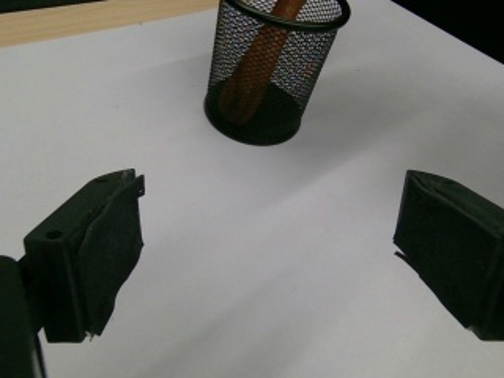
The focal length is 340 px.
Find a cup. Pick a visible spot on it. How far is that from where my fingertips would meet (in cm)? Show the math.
Where the fingertips would meet: pixel (277, 195), depth ≈ 11.2 cm
Cup: pixel (311, 66), depth ≈ 22.6 cm
Forward = object depth − fingertip depth = 22.6 − 11.2 = 11.4 cm
Right of the fingertips ≈ 3.2 cm
Down from the fingertips ≈ -8.3 cm
Total distance = √(forward² + right² + down²) = √(11.4² + 3.2² + (-8.3)²) = 14.5 cm
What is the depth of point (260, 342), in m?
0.18
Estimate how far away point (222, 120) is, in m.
0.27
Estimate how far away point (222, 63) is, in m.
0.24
